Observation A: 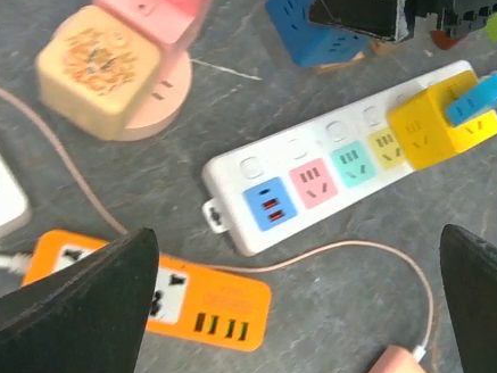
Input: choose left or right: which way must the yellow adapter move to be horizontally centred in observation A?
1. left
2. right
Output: 2
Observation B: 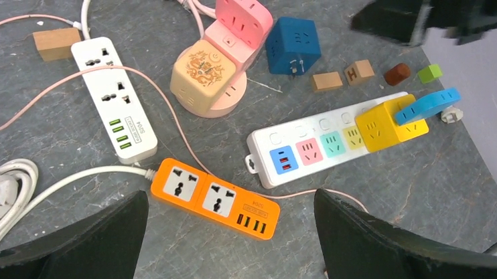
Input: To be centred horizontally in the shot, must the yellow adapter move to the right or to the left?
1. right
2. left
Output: 2
